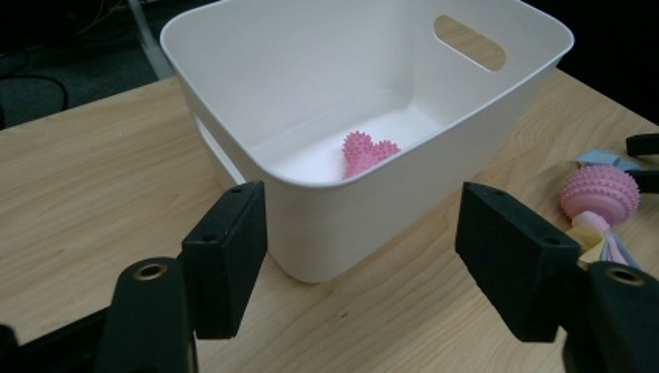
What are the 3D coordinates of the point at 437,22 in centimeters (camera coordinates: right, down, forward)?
(17.1, -26.1, 53.3)

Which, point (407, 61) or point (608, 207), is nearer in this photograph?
point (608, 207)

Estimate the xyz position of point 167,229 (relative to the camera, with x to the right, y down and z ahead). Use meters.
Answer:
(-0.142, 0.037, 0.294)

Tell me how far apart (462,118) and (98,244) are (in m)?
0.30

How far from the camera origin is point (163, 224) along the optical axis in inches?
11.67

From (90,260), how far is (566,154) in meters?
0.48

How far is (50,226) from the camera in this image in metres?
0.29

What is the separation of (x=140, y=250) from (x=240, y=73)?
171 mm

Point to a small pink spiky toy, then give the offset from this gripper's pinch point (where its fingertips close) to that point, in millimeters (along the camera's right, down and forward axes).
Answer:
[366, 153], offset (24, -39, 201)

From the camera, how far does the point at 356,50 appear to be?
0.35 meters

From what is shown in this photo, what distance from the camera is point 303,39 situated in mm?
307

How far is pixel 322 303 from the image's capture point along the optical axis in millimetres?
266

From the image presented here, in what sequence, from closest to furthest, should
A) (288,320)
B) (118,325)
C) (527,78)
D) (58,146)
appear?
(118,325) → (527,78) → (288,320) → (58,146)

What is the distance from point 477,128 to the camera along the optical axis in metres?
0.21

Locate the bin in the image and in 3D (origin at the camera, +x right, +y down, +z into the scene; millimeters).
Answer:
(233, 70), at (-79, -96, 279)

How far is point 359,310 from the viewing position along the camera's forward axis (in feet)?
0.87

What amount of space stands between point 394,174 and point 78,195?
0.29 m

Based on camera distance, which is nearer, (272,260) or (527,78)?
(527,78)

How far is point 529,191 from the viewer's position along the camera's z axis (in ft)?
1.13
